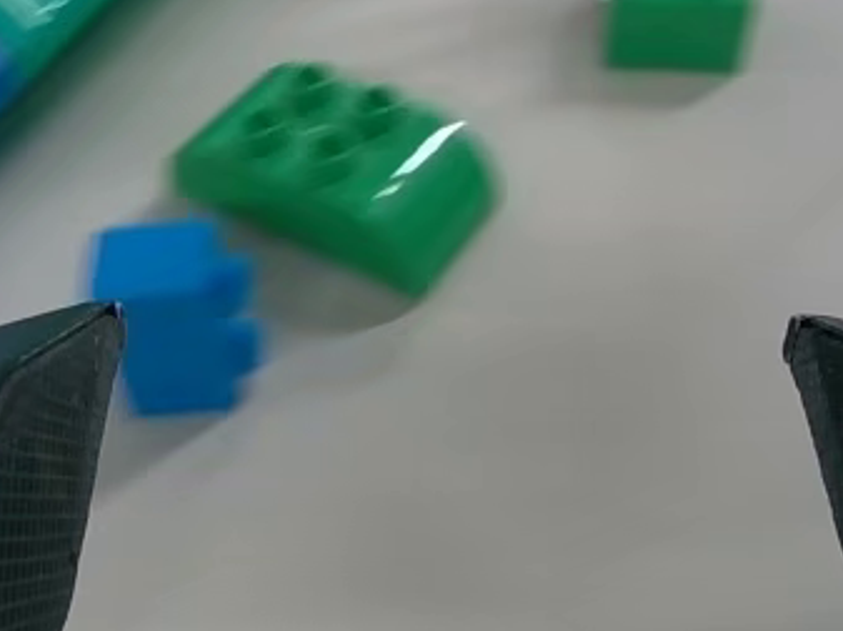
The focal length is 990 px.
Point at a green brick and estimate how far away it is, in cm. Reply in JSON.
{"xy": [346, 166], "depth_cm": 17.7}
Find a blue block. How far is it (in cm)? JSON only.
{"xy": [178, 289], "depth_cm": 14.8}
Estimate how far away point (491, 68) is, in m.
0.225
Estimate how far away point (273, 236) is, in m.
0.194
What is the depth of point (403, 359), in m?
0.170
